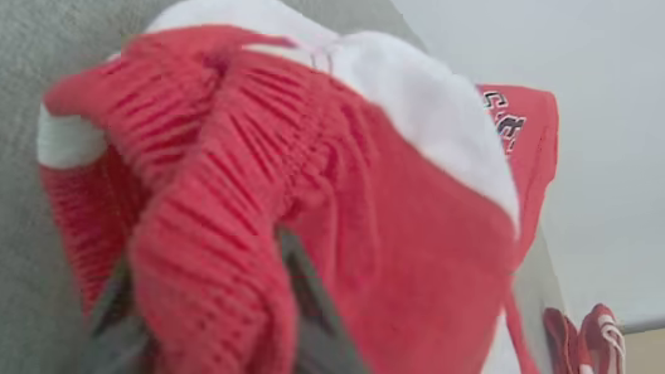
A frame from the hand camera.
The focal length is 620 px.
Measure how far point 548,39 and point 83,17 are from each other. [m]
0.659 m
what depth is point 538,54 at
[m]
0.746 m
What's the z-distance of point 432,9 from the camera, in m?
0.688 m
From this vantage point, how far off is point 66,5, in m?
0.148 m
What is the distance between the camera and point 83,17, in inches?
6.0 in
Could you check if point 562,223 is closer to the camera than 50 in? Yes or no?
yes
